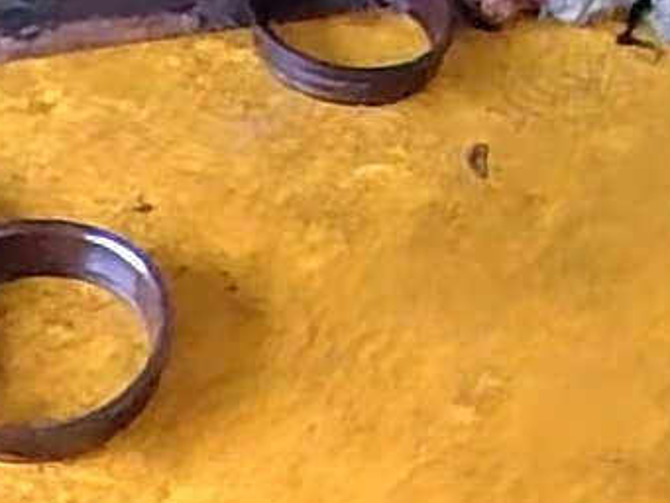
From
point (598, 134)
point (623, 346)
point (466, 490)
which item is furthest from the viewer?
point (598, 134)

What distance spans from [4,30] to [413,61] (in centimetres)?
32.0

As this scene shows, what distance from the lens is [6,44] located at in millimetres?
956

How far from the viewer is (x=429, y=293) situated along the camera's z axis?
84.1 cm

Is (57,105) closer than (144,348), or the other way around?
(144,348)

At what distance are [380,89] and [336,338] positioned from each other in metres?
0.247

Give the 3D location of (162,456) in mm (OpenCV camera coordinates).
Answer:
(-104, 124, 736)

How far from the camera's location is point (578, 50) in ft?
3.370

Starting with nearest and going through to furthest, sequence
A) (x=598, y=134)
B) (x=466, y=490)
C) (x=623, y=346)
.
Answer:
(x=466, y=490)
(x=623, y=346)
(x=598, y=134)

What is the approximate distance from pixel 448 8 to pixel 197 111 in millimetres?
250

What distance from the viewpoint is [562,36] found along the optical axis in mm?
1035

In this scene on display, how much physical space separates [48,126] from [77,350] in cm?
19.6

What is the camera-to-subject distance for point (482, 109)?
3.207 feet

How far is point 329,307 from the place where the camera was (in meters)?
0.827

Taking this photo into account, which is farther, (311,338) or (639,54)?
(639,54)

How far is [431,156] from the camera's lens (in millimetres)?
932

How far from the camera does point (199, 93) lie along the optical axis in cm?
93.6

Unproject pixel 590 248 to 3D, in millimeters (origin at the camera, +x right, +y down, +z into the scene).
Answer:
(184, -2, 882)

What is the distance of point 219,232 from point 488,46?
30.7cm

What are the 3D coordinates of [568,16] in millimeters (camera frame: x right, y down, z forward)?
(197, -197, 1035)

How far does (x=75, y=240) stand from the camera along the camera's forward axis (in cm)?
79.0

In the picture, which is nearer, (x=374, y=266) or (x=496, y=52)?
(x=374, y=266)

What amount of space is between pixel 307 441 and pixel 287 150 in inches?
10.02
